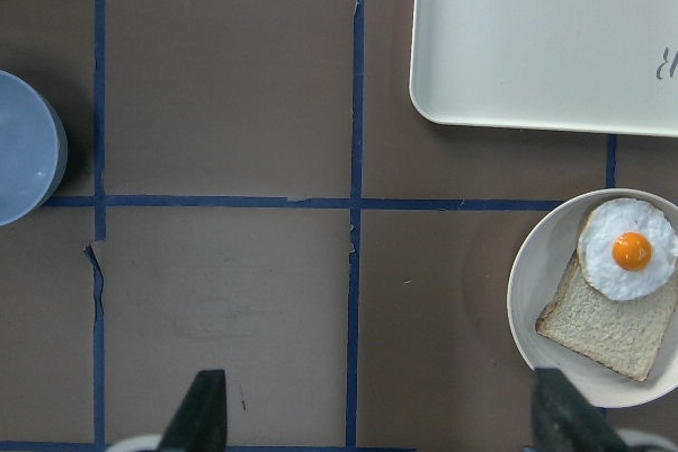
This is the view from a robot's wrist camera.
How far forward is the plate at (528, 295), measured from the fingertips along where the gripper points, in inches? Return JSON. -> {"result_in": 12.6}
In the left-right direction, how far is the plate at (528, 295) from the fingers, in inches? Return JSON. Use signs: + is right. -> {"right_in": 6.5}
